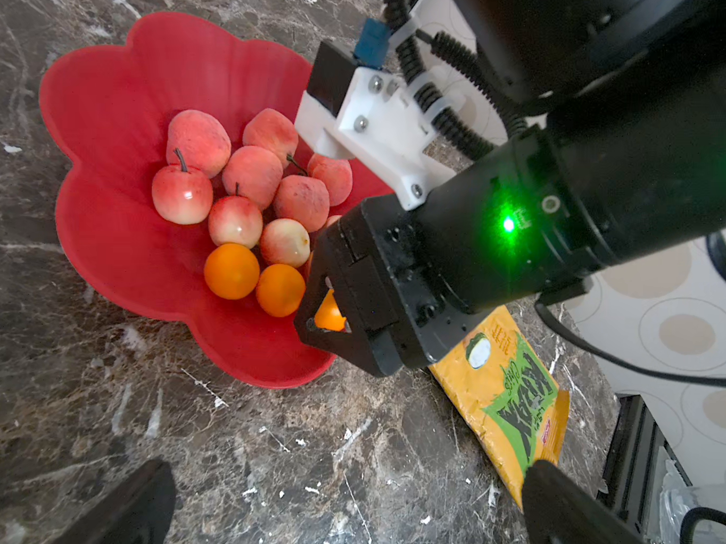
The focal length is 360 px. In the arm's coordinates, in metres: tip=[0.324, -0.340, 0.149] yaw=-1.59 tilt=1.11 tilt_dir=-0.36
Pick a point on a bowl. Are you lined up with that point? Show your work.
Bowl: at (106, 123)
Going straight down, the gripper lands at: (206, 492)
Error right in the picture ≈ -0.100 m
Error up in the picture ≈ 0.169 m
Picture right, in the arm's axes = (cos(yaw), sin(yaw)) = (cos(-1.59), sin(-1.59)) = (-0.019, -1.000)
Picture up, in the arm's axes = (-sin(yaw), cos(yaw)) = (1.000, -0.019)
Move = error right × picture right + error up × picture up = -0.100 × (-0.019, -1.000) + 0.169 × (1.000, -0.019) = (0.171, 0.097) m
Goal = tip + move = (0.324, -0.340) + (0.171, 0.097) = (0.495, -0.243) m
Distance to move = √(0.171² + 0.097²) = 0.197 m
Lined up (within 0.02 m)? 0.197 ≥ 0.02, so no
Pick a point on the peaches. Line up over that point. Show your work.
Peaches: at (253, 174)
Going straight down, the gripper lands at: (206, 492)
Error right in the picture ≈ -0.015 m, ignoring height (the point only appears right of the landing spot because of the viewpoint)
Error up in the picture ≈ 0.176 m
Picture right, in the arm's axes = (cos(yaw), sin(yaw)) = (cos(-1.59), sin(-1.59)) = (-0.019, -1.000)
Picture up, in the arm's axes = (-sin(yaw), cos(yaw)) = (1.000, -0.019)
Move = error right × picture right + error up × picture up = -0.015 × (-0.019, -1.000) + 0.176 × (1.000, -0.019) = (0.176, 0.012) m
Goal = tip + move = (0.324, -0.340) + (0.176, 0.012) = (0.500, -0.328) m
Distance to move = √(0.176² + 0.012²) = 0.176 m
Lined up before the move (within 0.02 m)? 0.176 ≥ 0.02, so no
